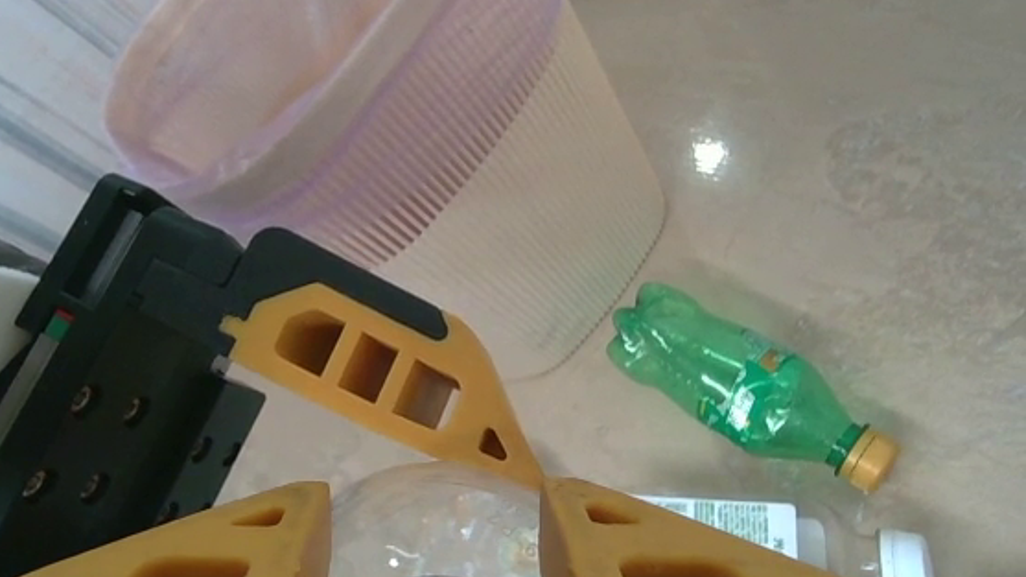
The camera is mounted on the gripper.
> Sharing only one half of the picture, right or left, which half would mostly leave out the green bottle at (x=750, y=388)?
left
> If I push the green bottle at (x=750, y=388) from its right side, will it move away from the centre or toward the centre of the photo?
toward the centre
